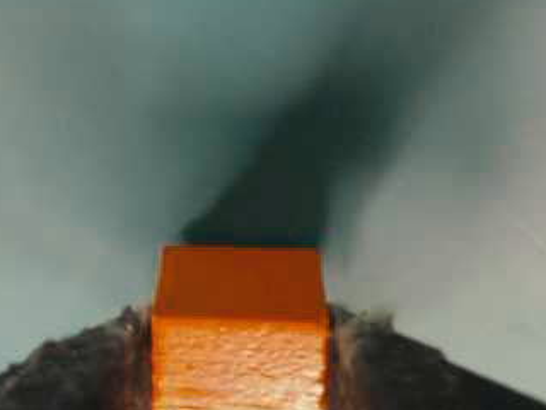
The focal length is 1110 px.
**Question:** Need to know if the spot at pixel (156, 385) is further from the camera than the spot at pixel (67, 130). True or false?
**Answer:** False.

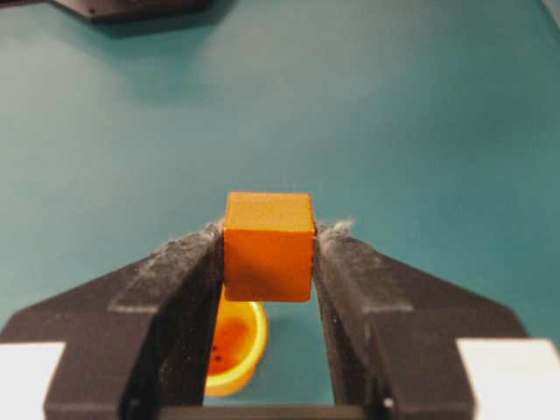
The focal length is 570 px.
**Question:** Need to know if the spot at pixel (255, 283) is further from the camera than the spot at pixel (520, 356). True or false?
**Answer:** True.

